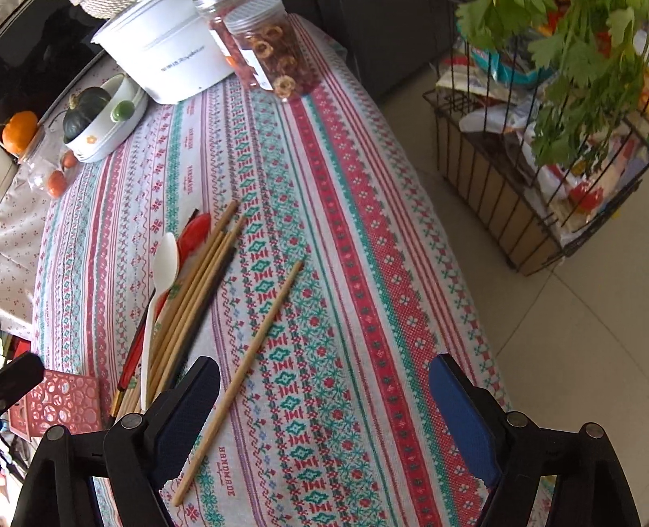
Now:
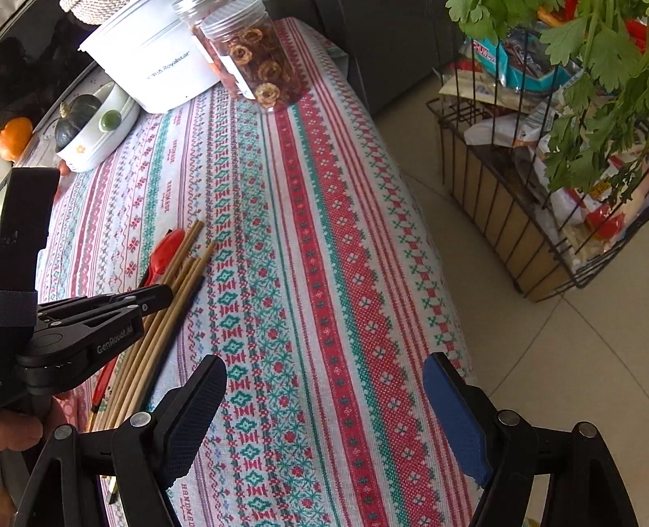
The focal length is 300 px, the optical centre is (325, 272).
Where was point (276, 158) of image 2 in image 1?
[296, 142]
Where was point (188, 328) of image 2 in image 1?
[222, 296]
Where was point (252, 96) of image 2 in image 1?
[270, 87]
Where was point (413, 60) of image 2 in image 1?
[406, 53]
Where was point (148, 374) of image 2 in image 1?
[182, 343]
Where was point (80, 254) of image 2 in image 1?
[95, 240]
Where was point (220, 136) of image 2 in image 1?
[238, 123]
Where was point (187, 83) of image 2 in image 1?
[201, 75]
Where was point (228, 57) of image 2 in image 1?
[250, 51]
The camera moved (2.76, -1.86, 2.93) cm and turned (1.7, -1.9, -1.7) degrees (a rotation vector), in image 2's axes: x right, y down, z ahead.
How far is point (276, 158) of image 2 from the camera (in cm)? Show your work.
Same point in image 1: (296, 142)
Lens distortion: too large to triangulate
Depth by eye ≈ 24.7 cm
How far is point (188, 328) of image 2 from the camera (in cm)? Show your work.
Same point in image 1: (222, 296)
Lens distortion: too large to triangulate
Depth by eye ≈ 21.0 cm
